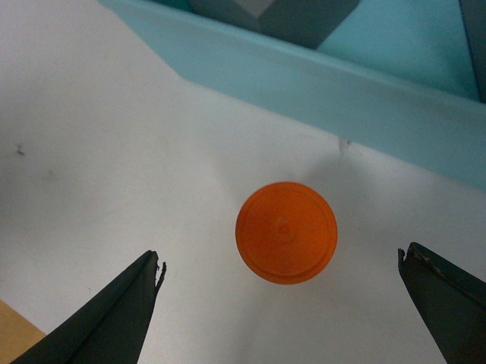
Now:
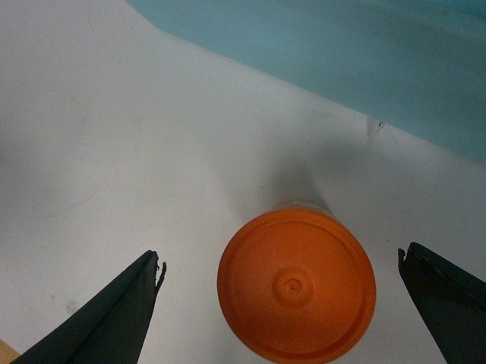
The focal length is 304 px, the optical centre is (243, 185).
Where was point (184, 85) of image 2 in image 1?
[202, 118]
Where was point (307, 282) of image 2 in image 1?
[293, 228]
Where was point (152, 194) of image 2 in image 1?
[175, 200]
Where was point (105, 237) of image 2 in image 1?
[136, 236]
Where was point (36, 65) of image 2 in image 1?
[86, 105]
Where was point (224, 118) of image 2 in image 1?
[232, 141]
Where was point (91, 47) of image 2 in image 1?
[130, 92]
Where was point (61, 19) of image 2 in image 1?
[108, 72]
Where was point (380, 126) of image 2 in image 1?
[348, 143]
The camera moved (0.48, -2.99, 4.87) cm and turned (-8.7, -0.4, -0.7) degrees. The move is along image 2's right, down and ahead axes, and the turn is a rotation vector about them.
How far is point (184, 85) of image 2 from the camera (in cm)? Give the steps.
Same point in image 1: (202, 118)
Lens distortion: small
With the camera's turn undone = (202, 118) rotated by (8.7, 0.4, 0.7) degrees = (203, 67)
Parallax in x = 203 - 184 = 19 px
Pixels from centre = 203 - 243 = -40 px
Depth = (focal length × move right - pixels from centre × move ahead) / parallax = (304 × 0.48 - (-40) × 4.87) / 19 = (145.92 - (-194.8)) / 19 = 340.72 / 19 = 17.9 cm
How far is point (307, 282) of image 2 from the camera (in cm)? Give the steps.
Same point in image 1: (293, 228)
Lens distortion: small
With the camera's turn undone = (293, 228) rotated by (8.7, 0.4, 0.7) degrees = (294, 182)
Parallax in y = 182 - 282 = -100 px
Pixels from centre = 182 - 185 = -3 px
Depth = (focal length × move down - pixels from centre × move ahead) / parallax = (304 × (-2.99) - (-3) × 4.87) / (-100) = (-908.96 - (-14.61)) / (-100) = -894.35 / (-100) = 8.9 cm
